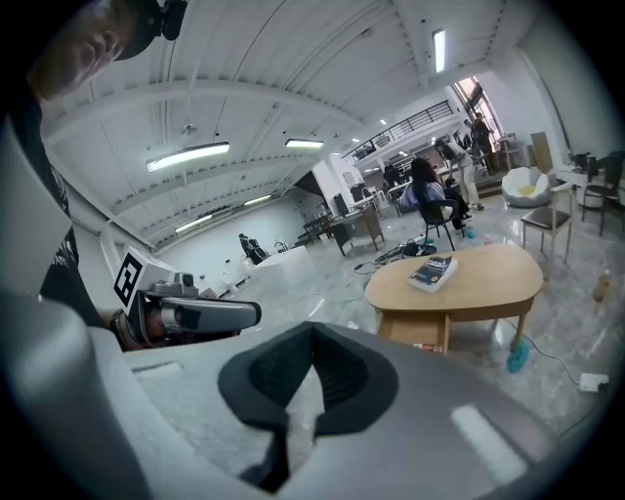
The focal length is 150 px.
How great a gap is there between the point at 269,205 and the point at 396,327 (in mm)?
5484

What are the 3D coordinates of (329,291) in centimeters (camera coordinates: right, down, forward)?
(22.8, 59.0, 204.0)

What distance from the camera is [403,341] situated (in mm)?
594

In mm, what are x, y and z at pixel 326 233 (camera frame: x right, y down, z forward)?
(470, -573, 5225)

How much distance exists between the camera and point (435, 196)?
1242 millimetres

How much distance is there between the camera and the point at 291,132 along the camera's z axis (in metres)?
2.68

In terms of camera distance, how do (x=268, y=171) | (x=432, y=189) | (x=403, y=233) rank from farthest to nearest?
(x=268, y=171) > (x=403, y=233) > (x=432, y=189)

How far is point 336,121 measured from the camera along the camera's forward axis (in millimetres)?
2893

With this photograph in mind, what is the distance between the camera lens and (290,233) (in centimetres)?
596.6

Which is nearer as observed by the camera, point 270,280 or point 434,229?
point 434,229

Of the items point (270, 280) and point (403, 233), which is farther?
point (270, 280)

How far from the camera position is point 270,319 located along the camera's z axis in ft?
6.65

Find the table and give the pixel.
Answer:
(478, 279)

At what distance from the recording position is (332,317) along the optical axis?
1.50m

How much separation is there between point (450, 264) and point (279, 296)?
2615 mm

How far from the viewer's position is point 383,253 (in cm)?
227.9

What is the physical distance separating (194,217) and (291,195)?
3487 millimetres

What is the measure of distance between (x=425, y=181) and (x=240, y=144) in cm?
301.1
